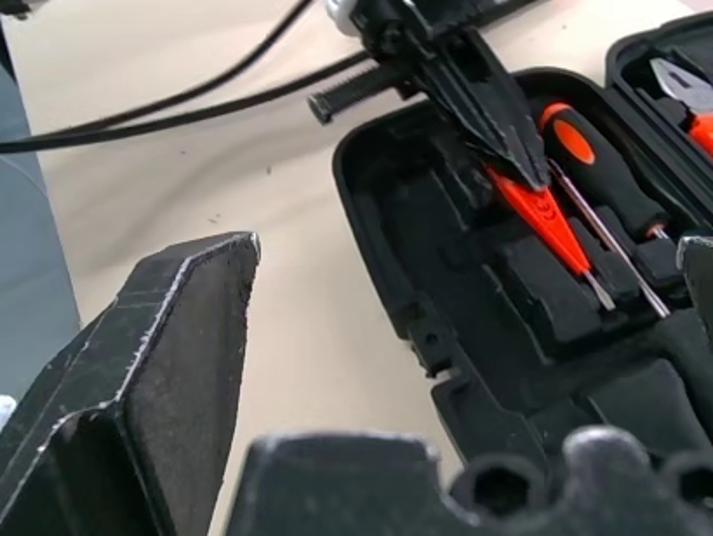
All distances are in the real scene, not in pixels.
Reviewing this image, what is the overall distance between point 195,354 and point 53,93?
1.224 ft

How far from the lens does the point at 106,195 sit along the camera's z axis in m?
0.35

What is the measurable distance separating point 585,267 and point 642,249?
0.082ft

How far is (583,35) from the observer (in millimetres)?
394

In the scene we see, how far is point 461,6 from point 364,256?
0.359 feet

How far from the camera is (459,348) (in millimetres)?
249

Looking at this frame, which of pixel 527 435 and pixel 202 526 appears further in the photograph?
pixel 527 435

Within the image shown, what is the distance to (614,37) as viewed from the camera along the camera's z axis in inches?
15.34

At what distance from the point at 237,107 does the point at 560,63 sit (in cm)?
18.1

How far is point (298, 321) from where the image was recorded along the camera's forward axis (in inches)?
11.46

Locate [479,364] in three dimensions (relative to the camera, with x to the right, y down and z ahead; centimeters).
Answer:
(4.7, 3.7, 26.3)

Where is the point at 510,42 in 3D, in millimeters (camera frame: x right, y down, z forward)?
(91, -132, 394)

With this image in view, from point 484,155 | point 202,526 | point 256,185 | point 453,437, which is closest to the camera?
point 202,526

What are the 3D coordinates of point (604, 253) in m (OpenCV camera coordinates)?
(0.100, -0.006, 0.271)

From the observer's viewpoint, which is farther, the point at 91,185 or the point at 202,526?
the point at 91,185

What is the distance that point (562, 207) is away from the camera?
0.961 feet

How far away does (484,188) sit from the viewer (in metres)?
0.30

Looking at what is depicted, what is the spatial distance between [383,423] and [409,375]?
2.2 centimetres

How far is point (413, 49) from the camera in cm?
27.6

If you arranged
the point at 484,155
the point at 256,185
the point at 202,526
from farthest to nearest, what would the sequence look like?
the point at 256,185, the point at 484,155, the point at 202,526

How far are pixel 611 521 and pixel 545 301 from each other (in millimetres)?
222

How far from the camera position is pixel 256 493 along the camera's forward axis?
1.97 inches

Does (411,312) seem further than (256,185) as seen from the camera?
No
